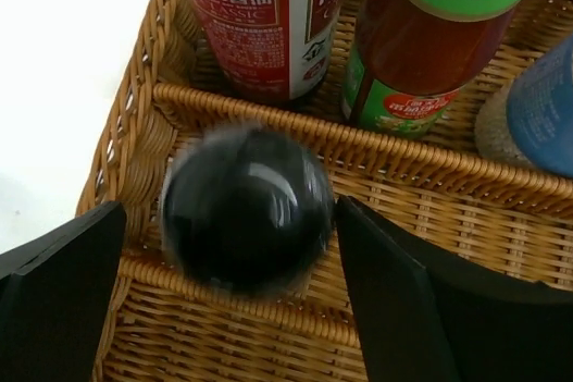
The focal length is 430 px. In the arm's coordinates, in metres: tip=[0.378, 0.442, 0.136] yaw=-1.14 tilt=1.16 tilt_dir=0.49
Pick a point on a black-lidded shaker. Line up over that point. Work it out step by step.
Black-lidded shaker: at (247, 208)
Spot straight below the gripper: (228, 208)
Error right in the image ≈ 0.009 m
Error up in the image ≈ -0.003 m
Image right, in the arm's axes = (cos(yaw), sin(yaw)) = (cos(-1.14), sin(-1.14)) = (0.418, -0.909)
Image up, in the arm's axes = (-sin(yaw), cos(yaw)) = (0.909, 0.418)
Move = error right × image right + error up × image up = 0.009 × (0.418, -0.909) + (-0.003) × (0.909, 0.418) = (0.001, -0.009) m
New position = tip + move = (0.378, 0.442) + (0.001, -0.009) = (0.379, 0.433) m
Distance to move = √(0.001² + (-0.009)²) = 0.009 m
Lined up before moving (within 0.02 m)? 0.009 < 0.02, so yes
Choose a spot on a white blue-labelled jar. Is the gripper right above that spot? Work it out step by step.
White blue-labelled jar: at (546, 105)
Spot straight below the gripper: (228, 208)
Error right in the image ≈ 0.123 m
Error up in the image ≈ 0.041 m
Image right, in the arm's axes = (cos(yaw), sin(yaw)) = (cos(-1.14), sin(-1.14)) = (0.418, -0.909)
Image up, in the arm's axes = (-sin(yaw), cos(yaw)) = (0.909, 0.418)
Move = error right × image right + error up × image up = 0.123 × (0.418, -0.909) + 0.041 × (0.909, 0.418) = (0.089, -0.095) m
New position = tip + move = (0.378, 0.442) + (0.089, -0.095) = (0.467, 0.347) m
Distance to move = √(0.089² + (-0.095)²) = 0.130 m
Lined up (within 0.02 m)? 0.130 ≥ 0.02, so no
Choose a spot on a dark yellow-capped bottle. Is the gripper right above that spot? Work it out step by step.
Dark yellow-capped bottle: at (431, 8)
Spot straight below the gripper: (228, 208)
Error right in the image ≈ 0.066 m
Error up in the image ≈ 0.051 m
Image right, in the arm's axes = (cos(yaw), sin(yaw)) = (cos(-1.14), sin(-1.14)) = (0.418, -0.909)
Image up, in the arm's axes = (-sin(yaw), cos(yaw)) = (0.909, 0.418)
Move = error right × image right + error up × image up = 0.066 × (0.418, -0.909) + 0.051 × (0.909, 0.418) = (0.074, -0.039) m
New position = tip + move = (0.378, 0.442) + (0.074, -0.039) = (0.452, 0.403) m
Distance to move = √(0.074² + (-0.039)²) = 0.084 m
Lined up (within 0.02 m)? 0.084 ≥ 0.02, so no
